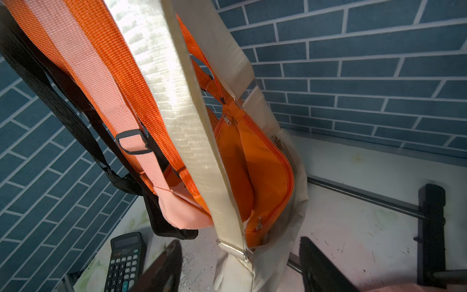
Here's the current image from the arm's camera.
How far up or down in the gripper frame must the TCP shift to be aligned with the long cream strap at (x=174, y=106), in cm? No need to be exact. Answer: 7 up
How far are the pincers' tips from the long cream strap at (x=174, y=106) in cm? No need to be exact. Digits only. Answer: 8
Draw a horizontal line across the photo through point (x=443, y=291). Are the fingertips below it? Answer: no
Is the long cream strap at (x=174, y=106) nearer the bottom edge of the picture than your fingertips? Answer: no
